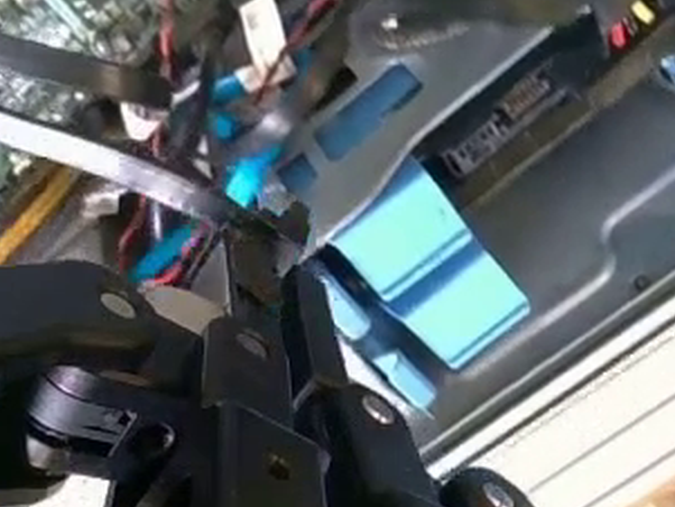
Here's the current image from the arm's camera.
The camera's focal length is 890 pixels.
Let me know the depth of the spot at pixel <34, 176>. No need to be exact. Answer: 10 inches
Estimate depth: the spot at pixel <611, 481>. No need to be exact. Answer: 20 inches
Length of the straight line joining the spot at pixel <611, 481> and the spot at pixel <637, 95>? No need to be exact. Answer: 12 inches
Camera distance of the spot at pixel <637, 95>? No need to be exact. Answer: 11 inches
depth check: the spot at pixel <436, 189> vs the spot at pixel <185, 496>, which is farther Answer: the spot at pixel <436, 189>
what is distance of the spot at pixel <431, 261> to the camera
No need to be exact. Answer: 8 inches
